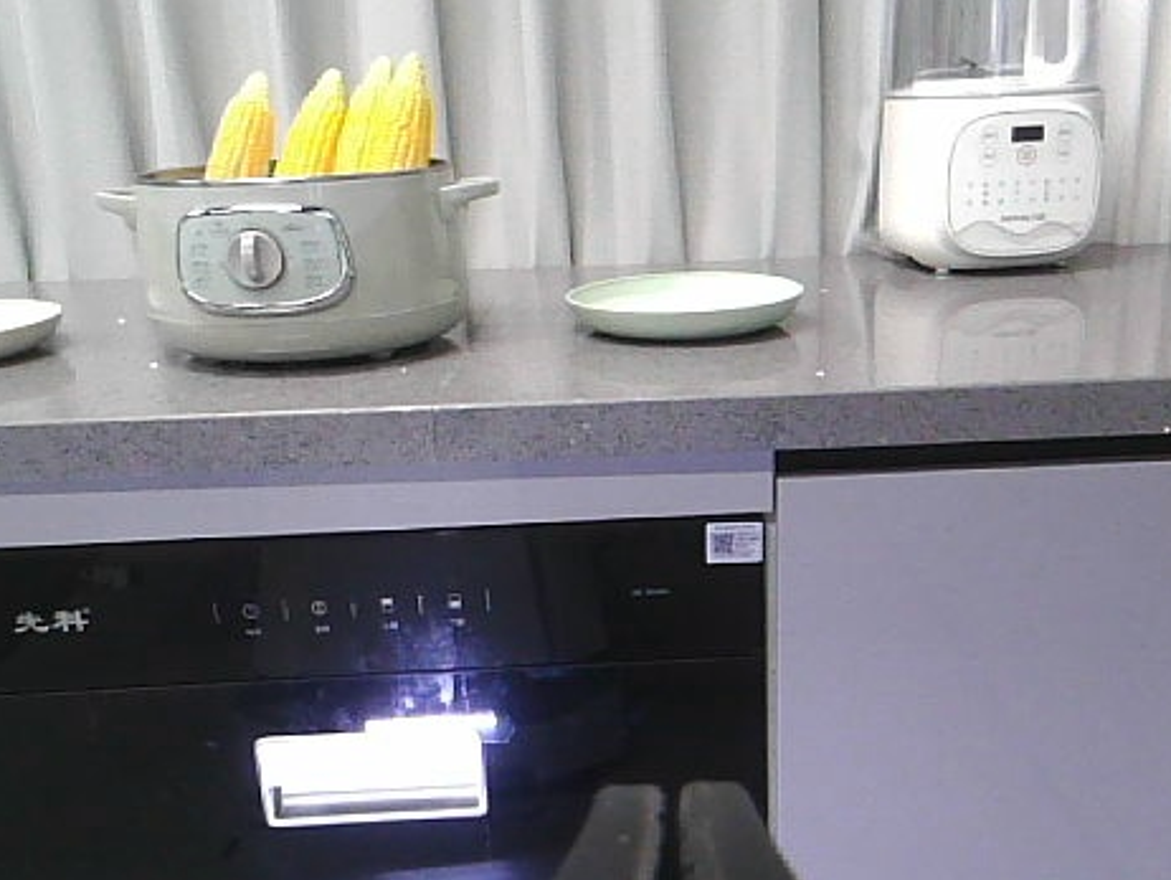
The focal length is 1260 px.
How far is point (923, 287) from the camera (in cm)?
121.9
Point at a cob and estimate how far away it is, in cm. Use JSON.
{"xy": [244, 145], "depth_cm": 102.1}
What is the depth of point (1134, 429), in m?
0.854
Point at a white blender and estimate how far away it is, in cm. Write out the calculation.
Location: (992, 128)
Opposite edges: (883, 133), (1098, 133)
Span in pixels = 1098 - 883 = 215 px
True span ≈ 21.4 cm
Distance from the camera = focal length × true span / span in pixels = 1260 × 21.4 / 215 = 125.4 cm
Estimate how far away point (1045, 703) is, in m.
0.943
